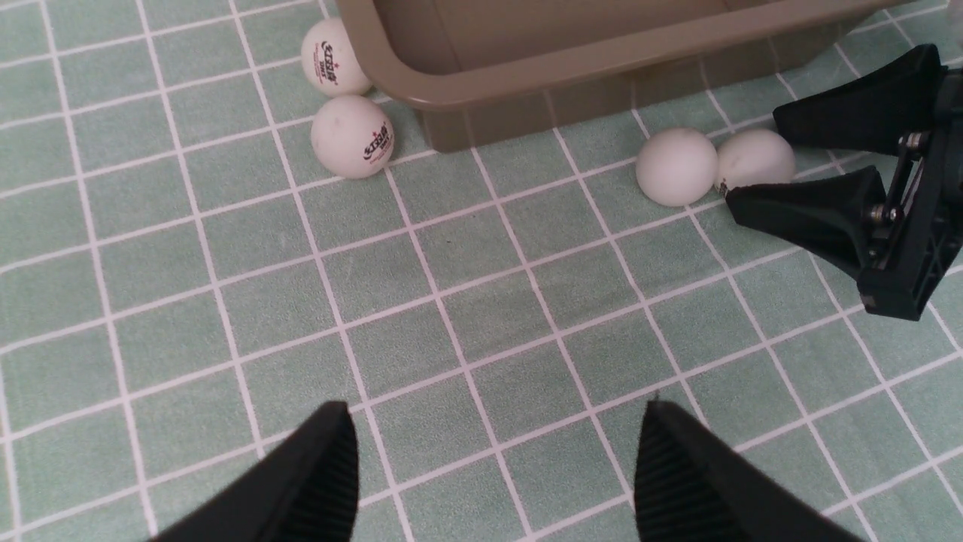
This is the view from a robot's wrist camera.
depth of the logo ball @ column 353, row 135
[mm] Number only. 323
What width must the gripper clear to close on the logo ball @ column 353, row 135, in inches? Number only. 1.6
